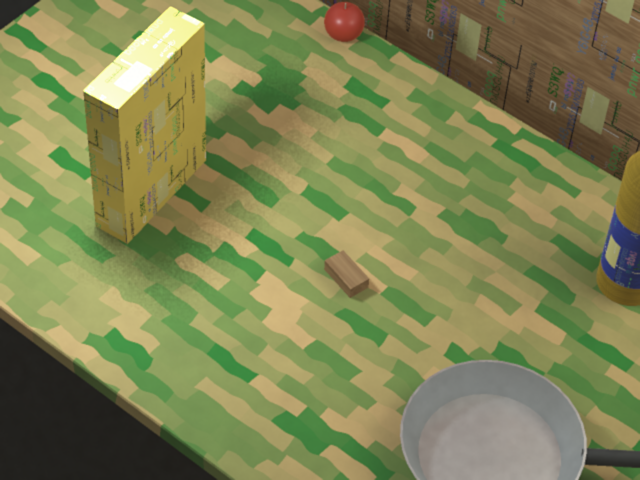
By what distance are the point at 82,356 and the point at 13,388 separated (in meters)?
0.978

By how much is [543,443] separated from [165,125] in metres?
0.667

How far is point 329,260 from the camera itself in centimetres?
247.0

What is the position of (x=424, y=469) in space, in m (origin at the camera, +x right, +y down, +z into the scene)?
(0.135, 0.296, 2.286)

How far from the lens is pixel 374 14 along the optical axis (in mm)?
3161

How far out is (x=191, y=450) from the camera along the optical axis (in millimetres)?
2298

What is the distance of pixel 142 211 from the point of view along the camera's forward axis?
2.492 meters

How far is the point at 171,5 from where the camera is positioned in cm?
280.1

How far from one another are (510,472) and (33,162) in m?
0.837

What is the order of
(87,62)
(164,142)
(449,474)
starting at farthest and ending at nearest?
1. (87,62)
2. (164,142)
3. (449,474)

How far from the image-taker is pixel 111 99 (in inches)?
90.14

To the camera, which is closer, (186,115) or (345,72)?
(186,115)

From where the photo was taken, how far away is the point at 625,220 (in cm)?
234.9

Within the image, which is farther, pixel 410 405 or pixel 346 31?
pixel 346 31

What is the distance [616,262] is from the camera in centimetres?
241.5

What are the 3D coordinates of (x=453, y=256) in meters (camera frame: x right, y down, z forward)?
(0.189, 0.023, 2.511)

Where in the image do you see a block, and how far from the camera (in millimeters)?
(346, 274), 2456 millimeters

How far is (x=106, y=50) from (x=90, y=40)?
33 mm
